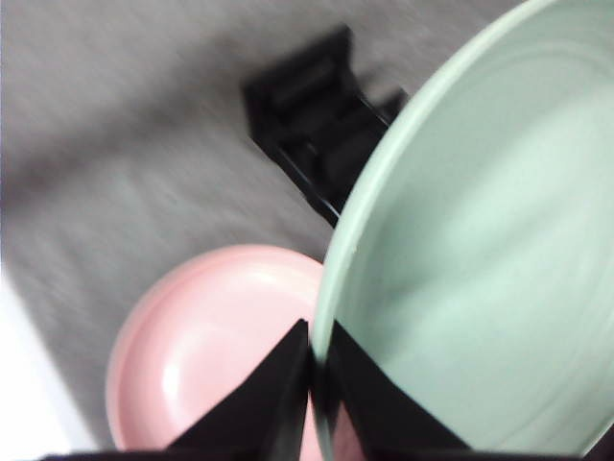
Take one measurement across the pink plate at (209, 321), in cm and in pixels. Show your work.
Real span ≈ 18.9 cm
Edge pixels: (108, 413), (291, 251)
Apparent span = √((291 - 108)² + (413 - 251)²) = 244 px
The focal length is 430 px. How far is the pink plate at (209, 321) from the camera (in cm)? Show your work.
Distance from the camera = focal length × real span / apparent span = 430 × 18.9 / 244 = 33.3 cm
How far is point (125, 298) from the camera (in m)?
0.380
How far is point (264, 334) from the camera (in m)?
0.364
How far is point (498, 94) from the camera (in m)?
0.121
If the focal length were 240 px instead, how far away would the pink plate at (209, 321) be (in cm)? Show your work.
Distance from the camera = focal length × real span / apparent span = 240 × 18.9 / 244 = 18.6 cm
